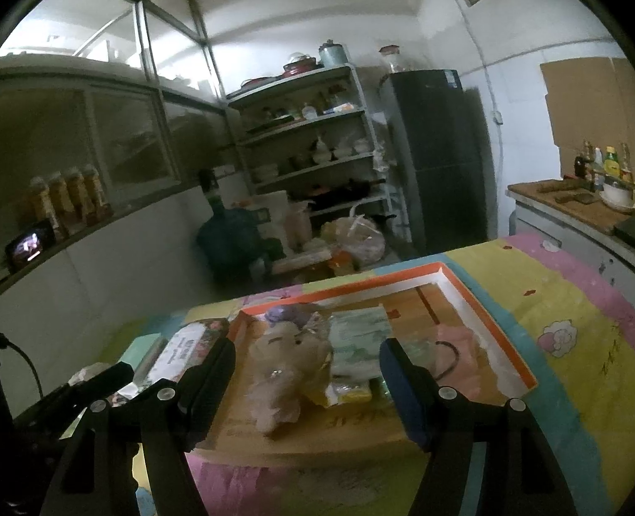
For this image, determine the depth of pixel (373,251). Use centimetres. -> 105.6
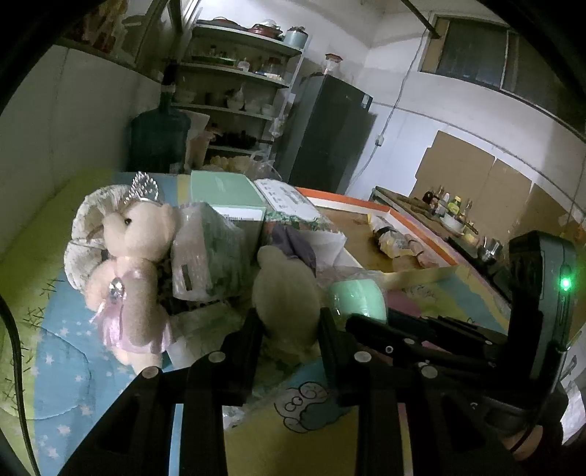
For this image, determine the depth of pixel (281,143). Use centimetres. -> 208.3
